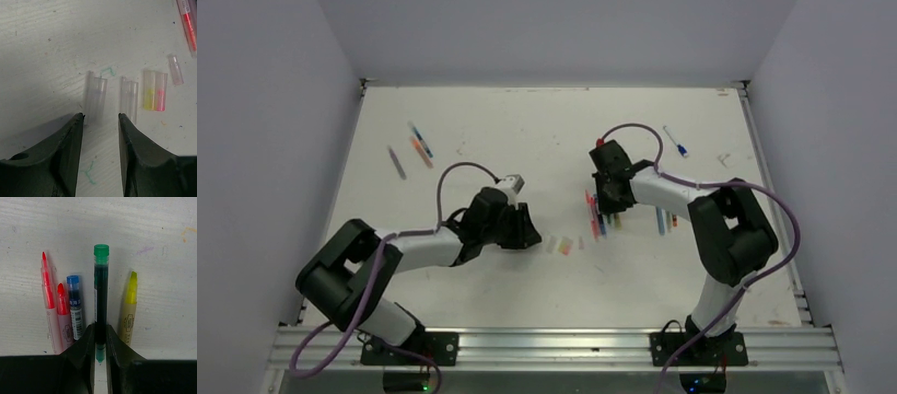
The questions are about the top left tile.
(1) Could you estimate how far the pink cap at <161, 92> is from the fingertips of the gripper? Roughly is fine.
Solution: ~8 centimetres
(2) How far left or right of the fingertips is the yellow cap at <149, 91>? Roughly is fine.
Solution: 5 centimetres right
(3) Determine if the end effector, advanced 3 centimetres along its pointing direction, would still be short of the yellow cap at <149, 91>.
Solution: yes
